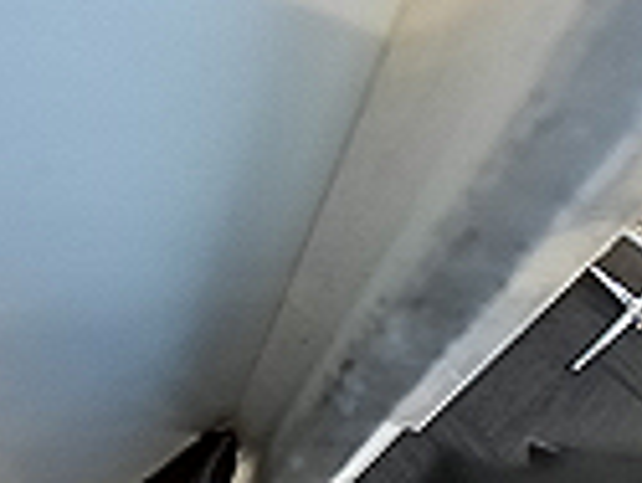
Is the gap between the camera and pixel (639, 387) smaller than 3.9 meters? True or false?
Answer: True
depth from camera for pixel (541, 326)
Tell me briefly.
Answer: Approximately 1.71 meters.
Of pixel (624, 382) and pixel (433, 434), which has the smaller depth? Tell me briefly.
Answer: Pixel (433, 434) is the nearer one.
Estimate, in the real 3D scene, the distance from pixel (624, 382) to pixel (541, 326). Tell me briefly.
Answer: Just about 0.31 meters.
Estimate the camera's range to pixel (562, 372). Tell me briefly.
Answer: Looks like 1.58 meters.
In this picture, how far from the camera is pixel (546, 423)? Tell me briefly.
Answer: 1.39 meters, roughly.
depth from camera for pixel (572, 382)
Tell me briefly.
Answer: It's about 1.56 meters away.
